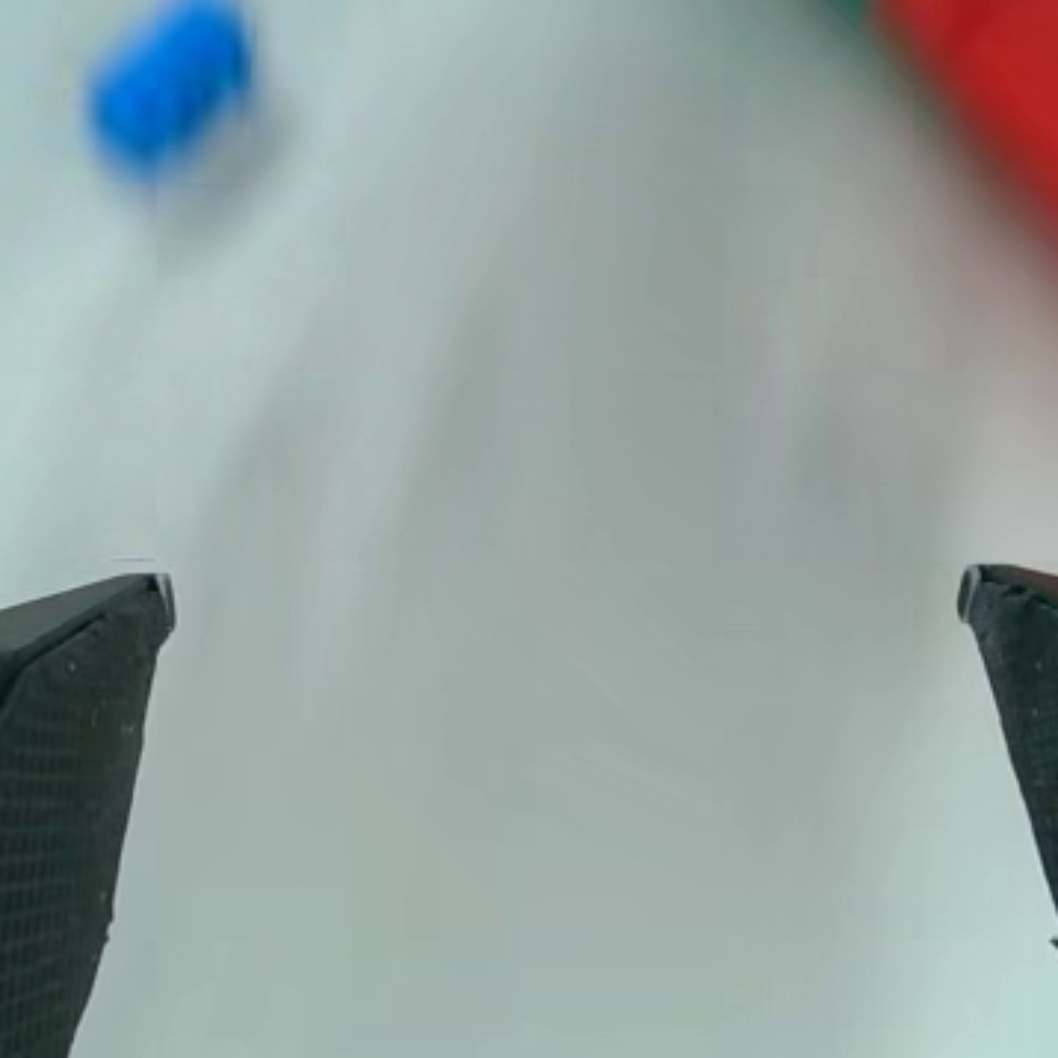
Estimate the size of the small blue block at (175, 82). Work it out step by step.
Physical size ~ 3.2 cm
Opposite edges: (104, 145), (243, 22)
Apparent size = sqrt((243 - 104)**2 + (145 - 22)**2) = 186 px
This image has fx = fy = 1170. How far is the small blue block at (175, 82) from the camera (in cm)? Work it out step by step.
Distance from the camera = focal length * physical size / apparent size = 1170 * 3.2 / 186 = 20.1 cm
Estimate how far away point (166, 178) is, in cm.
20.3
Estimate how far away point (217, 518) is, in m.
0.18
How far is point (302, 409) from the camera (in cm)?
19.1
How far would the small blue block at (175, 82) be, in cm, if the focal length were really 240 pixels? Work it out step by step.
Distance from the camera = focal length * physical size / apparent size = 240 * 3.2 / 186 = 4.1 cm
